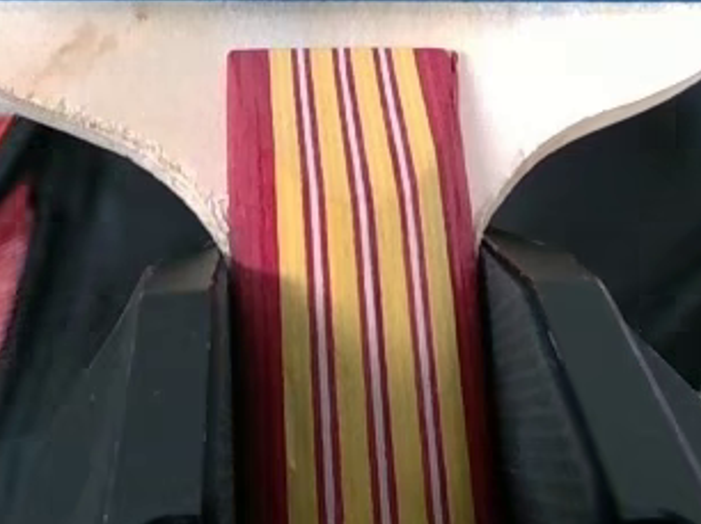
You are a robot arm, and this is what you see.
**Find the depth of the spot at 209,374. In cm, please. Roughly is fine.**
Roughly 7 centimeters from the viewpoint.

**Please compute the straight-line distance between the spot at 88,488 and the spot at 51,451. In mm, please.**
Estimated: 5 millimeters.

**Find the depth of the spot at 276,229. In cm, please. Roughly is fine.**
Roughly 9 centimeters.

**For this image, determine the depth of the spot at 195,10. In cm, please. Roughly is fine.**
Around 10 centimeters.

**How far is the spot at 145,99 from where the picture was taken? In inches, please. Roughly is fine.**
Close to 4 inches.

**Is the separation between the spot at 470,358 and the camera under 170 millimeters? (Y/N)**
Y

